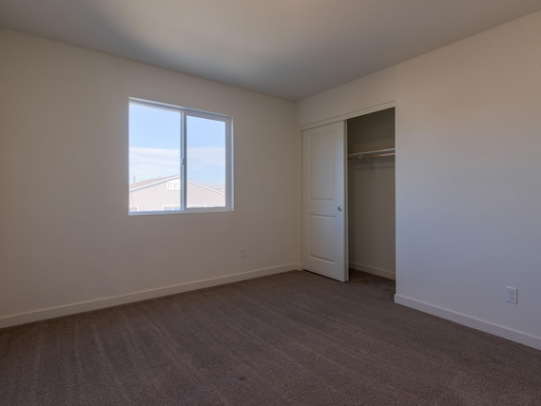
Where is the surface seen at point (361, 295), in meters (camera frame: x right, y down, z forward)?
(1.03, 1.04, 3.29)

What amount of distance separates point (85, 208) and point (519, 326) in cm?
385

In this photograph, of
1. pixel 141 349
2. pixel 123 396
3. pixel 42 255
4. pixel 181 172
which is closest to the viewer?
pixel 123 396

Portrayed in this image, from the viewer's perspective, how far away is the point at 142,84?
124 inches

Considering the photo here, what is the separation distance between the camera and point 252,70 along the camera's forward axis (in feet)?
10.8

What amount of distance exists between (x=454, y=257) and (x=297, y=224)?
2.24m

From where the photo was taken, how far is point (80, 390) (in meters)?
1.73

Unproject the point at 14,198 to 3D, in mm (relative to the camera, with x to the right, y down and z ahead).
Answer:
(-2179, -40, 2575)

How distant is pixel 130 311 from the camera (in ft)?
9.45

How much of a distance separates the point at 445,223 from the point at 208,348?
7.58 ft

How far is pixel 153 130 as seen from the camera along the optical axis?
3.32 metres

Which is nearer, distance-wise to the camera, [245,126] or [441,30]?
[441,30]

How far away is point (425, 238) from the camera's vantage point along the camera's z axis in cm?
284

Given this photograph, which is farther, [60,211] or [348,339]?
[60,211]

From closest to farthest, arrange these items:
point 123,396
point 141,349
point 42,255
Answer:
1. point 123,396
2. point 141,349
3. point 42,255

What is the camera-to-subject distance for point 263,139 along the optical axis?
13.5ft

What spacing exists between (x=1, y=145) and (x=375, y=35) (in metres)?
3.30

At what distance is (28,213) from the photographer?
2629 millimetres

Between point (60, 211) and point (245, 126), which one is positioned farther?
point (245, 126)

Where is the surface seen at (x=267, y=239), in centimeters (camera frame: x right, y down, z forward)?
(-4, 51, 417)

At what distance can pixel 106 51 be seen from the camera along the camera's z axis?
292cm

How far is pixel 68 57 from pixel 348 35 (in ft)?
8.40

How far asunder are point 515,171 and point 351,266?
8.90 feet
